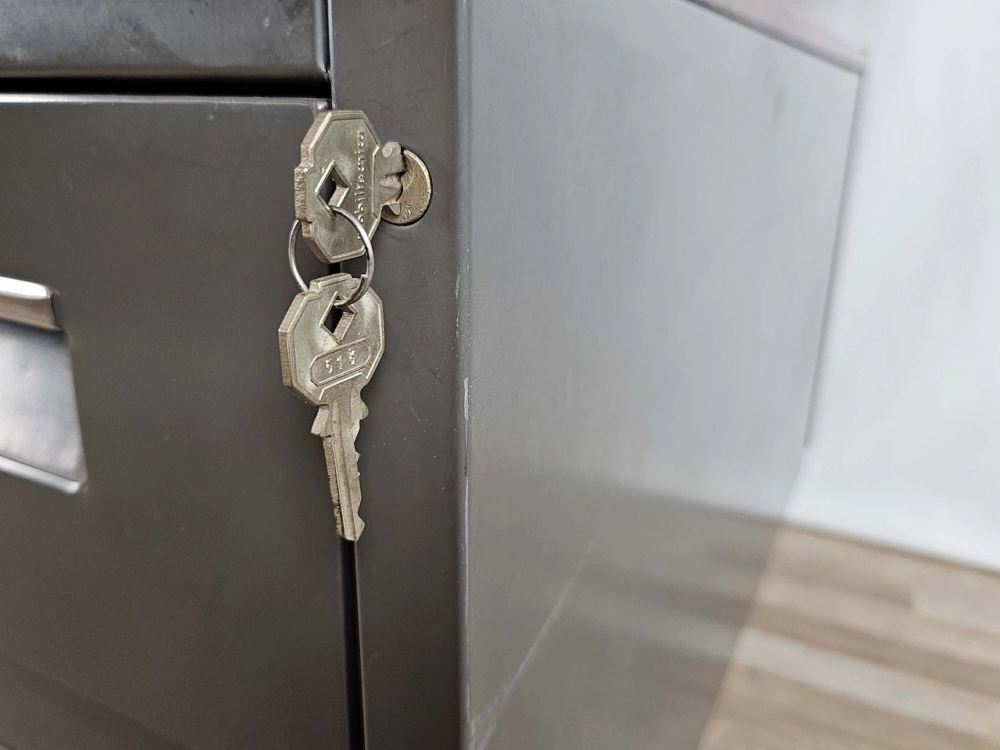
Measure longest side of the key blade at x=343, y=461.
2.7cm.

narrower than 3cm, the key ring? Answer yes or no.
Yes.

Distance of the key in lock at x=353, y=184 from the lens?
20.6cm.

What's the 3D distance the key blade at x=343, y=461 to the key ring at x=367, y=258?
3.9cm.

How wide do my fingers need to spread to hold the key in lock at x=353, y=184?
2.4cm.

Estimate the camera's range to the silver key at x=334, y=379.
21.3cm.

